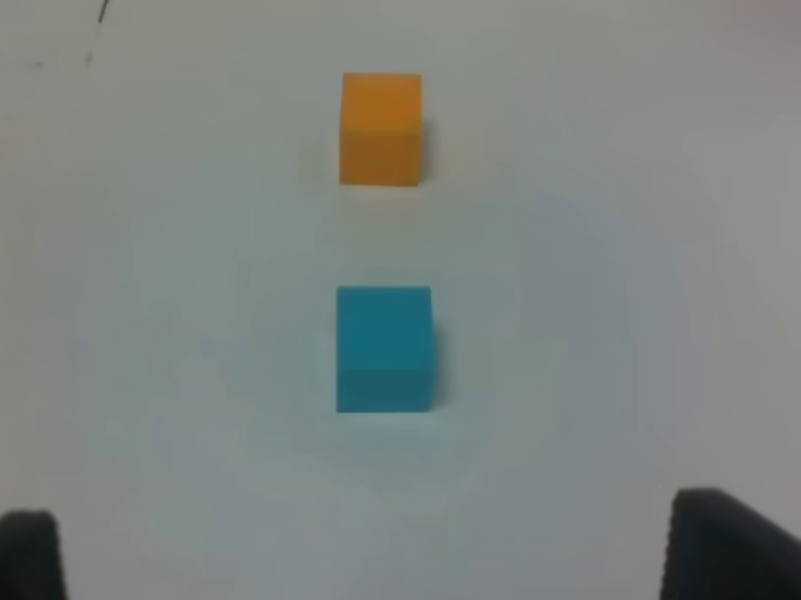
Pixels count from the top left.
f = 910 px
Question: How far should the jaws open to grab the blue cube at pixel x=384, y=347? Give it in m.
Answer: 0.040 m

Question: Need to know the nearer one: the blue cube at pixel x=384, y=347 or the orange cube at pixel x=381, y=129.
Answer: Should be the blue cube.

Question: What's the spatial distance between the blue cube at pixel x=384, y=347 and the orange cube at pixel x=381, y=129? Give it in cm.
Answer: About 12.7 cm, straight-line.

